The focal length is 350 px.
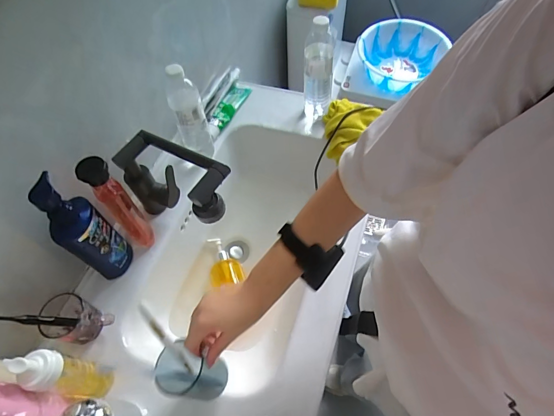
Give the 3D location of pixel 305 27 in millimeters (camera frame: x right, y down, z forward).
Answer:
(95, -597, 1153)

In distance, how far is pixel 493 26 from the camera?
232 mm

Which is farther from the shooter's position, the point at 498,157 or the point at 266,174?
the point at 266,174

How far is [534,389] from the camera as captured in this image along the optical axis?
0.212m

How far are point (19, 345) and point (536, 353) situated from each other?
0.643m

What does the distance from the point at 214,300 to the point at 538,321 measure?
343mm

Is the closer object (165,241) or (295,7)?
(165,241)

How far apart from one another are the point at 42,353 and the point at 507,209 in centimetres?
51.7

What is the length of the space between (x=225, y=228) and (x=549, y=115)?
656 millimetres

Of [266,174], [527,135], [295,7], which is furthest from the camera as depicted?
[295,7]

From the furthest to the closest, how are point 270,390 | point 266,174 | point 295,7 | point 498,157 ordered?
point 295,7
point 266,174
point 270,390
point 498,157

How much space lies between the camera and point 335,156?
76.7 centimetres

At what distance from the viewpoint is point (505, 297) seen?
230 mm

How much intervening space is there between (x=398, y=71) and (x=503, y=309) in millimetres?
1505

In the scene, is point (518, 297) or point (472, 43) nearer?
point (518, 297)

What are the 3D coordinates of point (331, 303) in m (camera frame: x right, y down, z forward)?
(0.093, 0.164, 0.598)

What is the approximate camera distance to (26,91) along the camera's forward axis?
55.2 cm

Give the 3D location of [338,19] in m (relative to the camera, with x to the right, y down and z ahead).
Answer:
(0.249, -0.767, 1.415)

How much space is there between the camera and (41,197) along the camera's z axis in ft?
1.495

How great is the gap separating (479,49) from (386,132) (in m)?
0.112

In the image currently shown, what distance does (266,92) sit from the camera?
33.57 inches

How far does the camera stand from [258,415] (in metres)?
0.521

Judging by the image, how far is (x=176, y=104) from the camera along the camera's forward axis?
0.633m
